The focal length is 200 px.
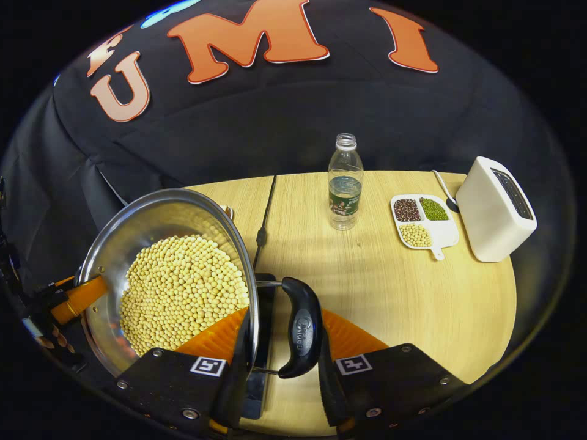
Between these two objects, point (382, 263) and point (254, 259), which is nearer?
point (382, 263)

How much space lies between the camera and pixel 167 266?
0.207m

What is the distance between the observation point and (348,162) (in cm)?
30.7

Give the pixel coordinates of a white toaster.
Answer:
[497, 208]

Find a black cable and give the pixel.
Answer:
[262,236]

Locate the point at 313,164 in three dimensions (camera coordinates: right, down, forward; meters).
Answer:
(0.072, -0.215, 0.655)

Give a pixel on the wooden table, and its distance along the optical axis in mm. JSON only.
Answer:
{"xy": [405, 293], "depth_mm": 317}

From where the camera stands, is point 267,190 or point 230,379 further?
point 267,190

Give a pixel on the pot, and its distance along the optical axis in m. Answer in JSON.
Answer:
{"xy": [148, 223], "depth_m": 0.213}

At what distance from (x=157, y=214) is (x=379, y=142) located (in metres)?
0.610

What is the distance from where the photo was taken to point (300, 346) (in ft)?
0.323

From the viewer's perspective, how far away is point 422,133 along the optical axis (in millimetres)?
476

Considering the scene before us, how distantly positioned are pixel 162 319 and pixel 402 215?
1.646ft

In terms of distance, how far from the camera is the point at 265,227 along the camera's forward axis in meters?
0.505

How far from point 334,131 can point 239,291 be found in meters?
0.550

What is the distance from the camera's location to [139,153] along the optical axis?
615mm

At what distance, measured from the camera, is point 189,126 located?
0.533 m

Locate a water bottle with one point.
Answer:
(344, 183)

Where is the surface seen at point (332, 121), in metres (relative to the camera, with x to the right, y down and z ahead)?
(0.119, -0.320, 0.510)

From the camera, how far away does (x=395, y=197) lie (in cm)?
45.8

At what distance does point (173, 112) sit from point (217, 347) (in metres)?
0.700

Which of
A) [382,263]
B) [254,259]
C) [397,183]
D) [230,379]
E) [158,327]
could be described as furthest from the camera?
[397,183]
